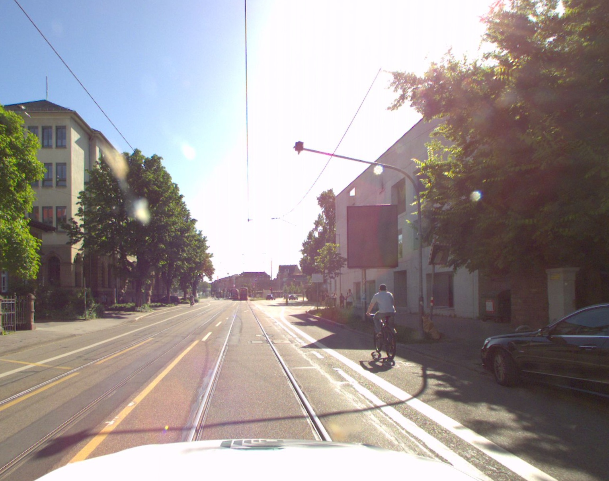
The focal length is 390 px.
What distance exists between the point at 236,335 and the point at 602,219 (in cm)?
1142

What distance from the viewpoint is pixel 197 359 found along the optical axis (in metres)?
8.71

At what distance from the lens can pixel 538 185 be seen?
13509 mm

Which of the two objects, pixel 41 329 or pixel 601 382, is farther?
pixel 41 329

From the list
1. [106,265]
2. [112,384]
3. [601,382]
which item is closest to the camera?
[601,382]

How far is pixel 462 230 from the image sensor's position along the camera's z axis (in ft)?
48.0

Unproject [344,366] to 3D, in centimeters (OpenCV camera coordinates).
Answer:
(78, 264, 810)

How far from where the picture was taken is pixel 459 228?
14.5 m

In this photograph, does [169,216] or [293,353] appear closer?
[293,353]

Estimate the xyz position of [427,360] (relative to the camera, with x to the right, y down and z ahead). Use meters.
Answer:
(2.86, 2.86, 9.49)

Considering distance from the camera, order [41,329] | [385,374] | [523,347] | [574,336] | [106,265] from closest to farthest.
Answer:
[574,336] → [523,347] → [385,374] → [41,329] → [106,265]

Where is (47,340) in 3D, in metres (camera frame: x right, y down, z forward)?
(-9.89, 3.73, 13.20)

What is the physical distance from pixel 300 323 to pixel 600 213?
13244 mm

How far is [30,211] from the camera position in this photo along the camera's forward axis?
46.2 feet

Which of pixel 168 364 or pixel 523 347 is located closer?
pixel 523 347

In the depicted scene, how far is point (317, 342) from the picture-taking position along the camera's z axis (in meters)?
12.7

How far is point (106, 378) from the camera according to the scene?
6.48 metres

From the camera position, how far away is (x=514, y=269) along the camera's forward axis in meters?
14.4

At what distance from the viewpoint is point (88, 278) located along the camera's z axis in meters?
38.9

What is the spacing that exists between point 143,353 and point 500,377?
26.3 feet

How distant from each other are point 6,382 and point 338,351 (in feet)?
25.9

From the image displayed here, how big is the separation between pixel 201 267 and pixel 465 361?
2438 inches

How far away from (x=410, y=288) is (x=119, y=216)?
25112 mm
